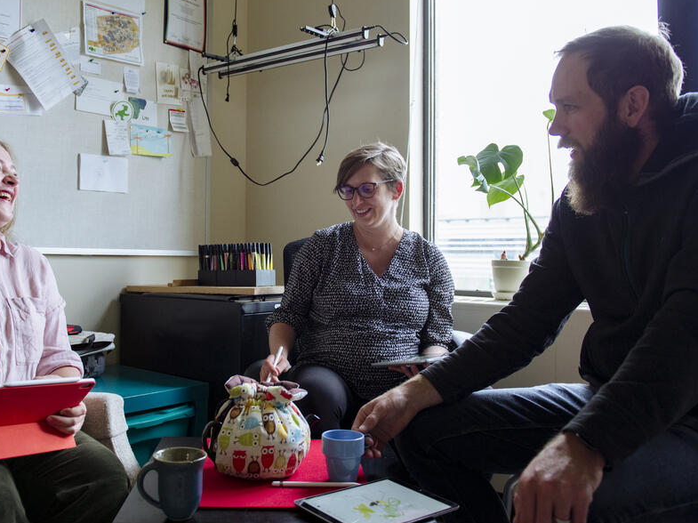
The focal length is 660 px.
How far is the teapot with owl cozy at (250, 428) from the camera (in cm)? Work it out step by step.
Opposite edges: (203, 432), (310, 432)
Real size ~ 18.4 cm
Apparent size = 310 - 203 = 107 px
Distance from the camera = focal length * real size / apparent size = 660 * 18.4 / 107 = 113.5 cm
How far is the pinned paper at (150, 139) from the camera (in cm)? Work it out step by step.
Opposite edges: (129, 140), (171, 140)
Real size ~ 16.9 cm
Apparent size = 171 - 129 = 42 px
Distance from the camera = focal length * real size / apparent size = 660 * 16.9 / 42 = 265.6 cm
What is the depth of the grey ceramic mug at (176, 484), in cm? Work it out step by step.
Opposite edges: (174, 446), (174, 522)
Real size ~ 10.8 cm
Apparent size = 522 - 446 = 76 px
Distance from the camera = focal length * real size / apparent size = 660 * 10.8 / 76 = 93.8 cm
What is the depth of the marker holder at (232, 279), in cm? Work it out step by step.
Opposite edges: (198, 277), (275, 277)
Real size ~ 27.6 cm
Apparent size = 275 - 198 = 77 px
Distance from the camera = focal length * real size / apparent size = 660 * 27.6 / 77 = 236.6 cm
